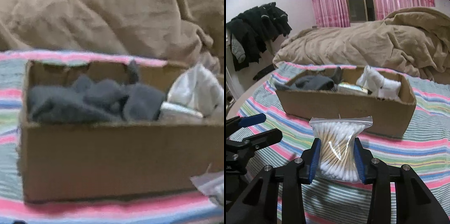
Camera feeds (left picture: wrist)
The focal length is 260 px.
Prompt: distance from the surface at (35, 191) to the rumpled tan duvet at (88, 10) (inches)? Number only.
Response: 13.4

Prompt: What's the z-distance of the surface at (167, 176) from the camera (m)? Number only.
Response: 0.185

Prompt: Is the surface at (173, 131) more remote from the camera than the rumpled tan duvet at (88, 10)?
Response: No.

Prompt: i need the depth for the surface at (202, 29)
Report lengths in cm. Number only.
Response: 46.1

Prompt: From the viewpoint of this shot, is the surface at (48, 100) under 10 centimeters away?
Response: No.

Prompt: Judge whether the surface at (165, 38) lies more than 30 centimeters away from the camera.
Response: Yes.

